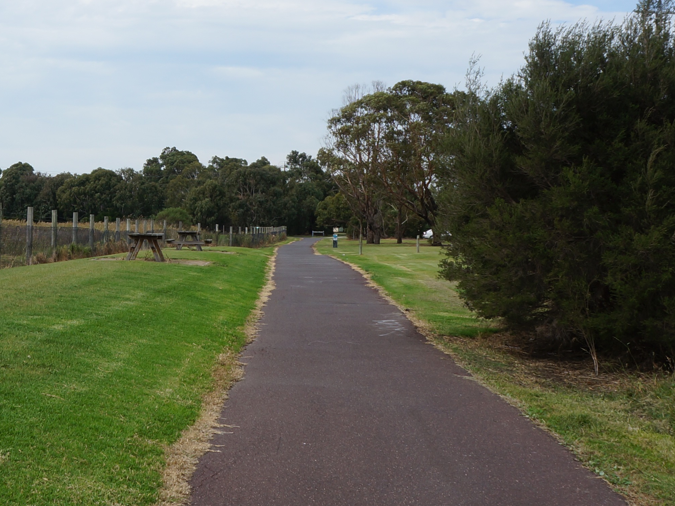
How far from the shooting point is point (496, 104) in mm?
14366

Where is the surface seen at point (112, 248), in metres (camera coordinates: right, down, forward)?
(-9.61, -0.13, 35.93)

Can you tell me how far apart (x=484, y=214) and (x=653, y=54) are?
3.33m

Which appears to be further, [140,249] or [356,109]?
[356,109]

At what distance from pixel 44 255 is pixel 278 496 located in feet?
73.3

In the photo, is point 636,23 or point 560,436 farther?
point 636,23

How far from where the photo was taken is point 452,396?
1074 cm

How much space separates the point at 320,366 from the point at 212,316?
16.3 ft

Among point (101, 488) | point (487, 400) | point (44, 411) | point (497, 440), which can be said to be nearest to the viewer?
point (101, 488)

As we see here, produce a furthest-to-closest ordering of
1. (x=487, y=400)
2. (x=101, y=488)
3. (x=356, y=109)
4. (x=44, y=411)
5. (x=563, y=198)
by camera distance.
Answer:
1. (x=356, y=109)
2. (x=563, y=198)
3. (x=487, y=400)
4. (x=44, y=411)
5. (x=101, y=488)

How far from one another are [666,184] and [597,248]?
1.22 meters

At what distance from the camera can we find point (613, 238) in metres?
12.6

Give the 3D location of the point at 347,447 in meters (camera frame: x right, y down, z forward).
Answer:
(0.04, 1.70, 7.99)

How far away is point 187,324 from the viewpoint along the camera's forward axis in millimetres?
14794

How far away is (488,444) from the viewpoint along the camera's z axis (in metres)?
8.50

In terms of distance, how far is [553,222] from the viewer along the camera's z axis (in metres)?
13.1

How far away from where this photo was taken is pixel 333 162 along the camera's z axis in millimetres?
80647

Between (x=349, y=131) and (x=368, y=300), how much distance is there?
181 ft

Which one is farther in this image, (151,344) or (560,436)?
(151,344)

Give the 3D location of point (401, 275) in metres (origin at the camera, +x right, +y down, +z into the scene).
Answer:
(2.15, 0.76, 32.88)

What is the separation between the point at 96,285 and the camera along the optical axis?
16.7 metres

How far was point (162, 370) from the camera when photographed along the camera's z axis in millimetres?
10608

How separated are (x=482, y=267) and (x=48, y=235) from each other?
22145 mm
